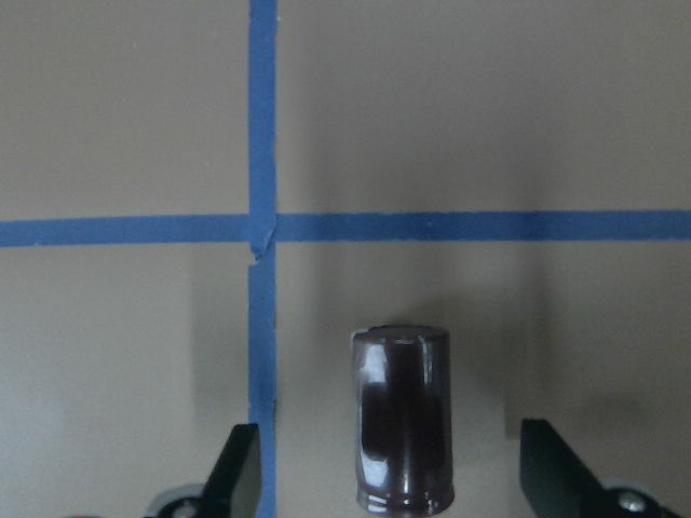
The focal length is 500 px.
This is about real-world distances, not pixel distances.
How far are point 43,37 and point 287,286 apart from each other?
0.13m

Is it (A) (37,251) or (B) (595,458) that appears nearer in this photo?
(B) (595,458)

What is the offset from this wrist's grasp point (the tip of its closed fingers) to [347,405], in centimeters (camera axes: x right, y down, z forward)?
(-1.3, -0.9, 0.8)

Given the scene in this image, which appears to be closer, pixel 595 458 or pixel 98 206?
pixel 595 458

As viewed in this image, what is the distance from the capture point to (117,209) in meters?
0.18

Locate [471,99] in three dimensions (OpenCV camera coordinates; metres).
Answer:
(0.040, -0.052, 0.164)

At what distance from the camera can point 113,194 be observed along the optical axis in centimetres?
17.9

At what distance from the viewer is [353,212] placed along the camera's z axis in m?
0.17

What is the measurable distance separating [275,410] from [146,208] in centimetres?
8.5

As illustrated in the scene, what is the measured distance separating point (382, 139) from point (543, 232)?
60 millimetres

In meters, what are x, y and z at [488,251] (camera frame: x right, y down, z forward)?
(0.045, -0.002, 0.163)

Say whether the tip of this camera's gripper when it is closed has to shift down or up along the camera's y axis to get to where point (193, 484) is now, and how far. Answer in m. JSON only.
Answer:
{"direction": "down", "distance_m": 0.021}

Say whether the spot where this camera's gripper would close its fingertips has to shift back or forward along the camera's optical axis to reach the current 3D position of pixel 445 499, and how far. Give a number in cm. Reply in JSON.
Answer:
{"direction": "back", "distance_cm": 1.8}

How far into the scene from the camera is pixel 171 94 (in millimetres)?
176

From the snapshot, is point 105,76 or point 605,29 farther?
point 105,76

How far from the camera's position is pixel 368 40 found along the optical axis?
0.551 feet

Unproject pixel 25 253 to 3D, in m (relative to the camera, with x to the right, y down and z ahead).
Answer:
(-0.120, -0.002, 0.184)

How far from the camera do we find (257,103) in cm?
17.2

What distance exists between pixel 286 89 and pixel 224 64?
0.02 meters

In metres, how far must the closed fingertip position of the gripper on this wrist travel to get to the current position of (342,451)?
0.02

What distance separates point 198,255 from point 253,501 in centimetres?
8.2

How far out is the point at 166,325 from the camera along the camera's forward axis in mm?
177

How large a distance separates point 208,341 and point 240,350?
1.2 cm

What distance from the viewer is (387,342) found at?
14.0 centimetres

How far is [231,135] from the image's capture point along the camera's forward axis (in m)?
0.17
